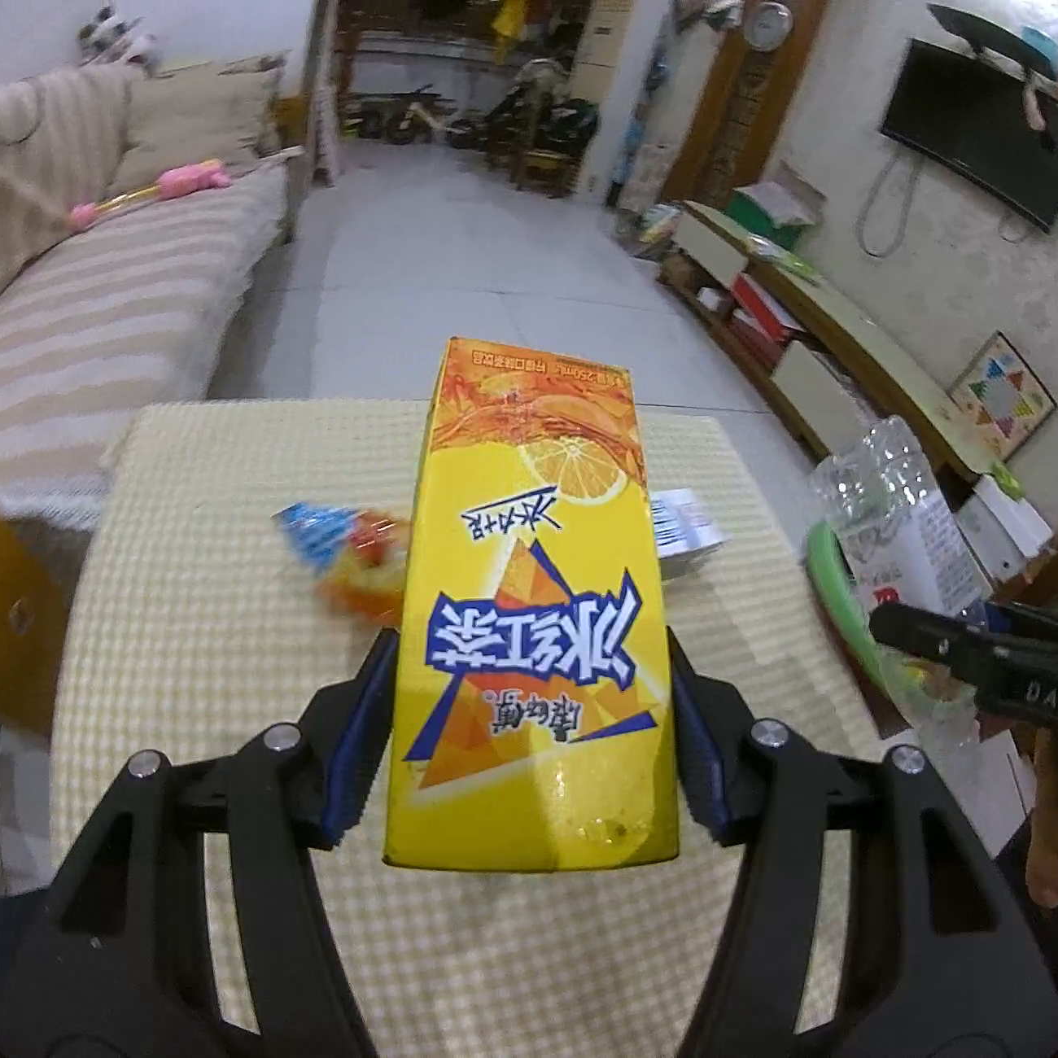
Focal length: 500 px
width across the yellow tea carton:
0.05 m.
